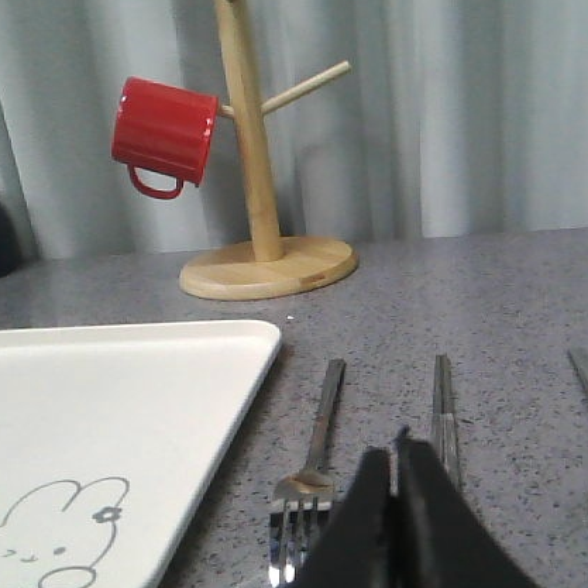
<question>If I flick the white plate at (85, 436) sideways toward whichever left-or-right border of the image is closest, does it go left or right?
A) right
B) left</question>
<answer>B</answer>
<question>For someone standing behind the camera and looking the same way, is the white plate at (85, 436) to their right or left?
A) left
B) right</question>
<answer>A</answer>
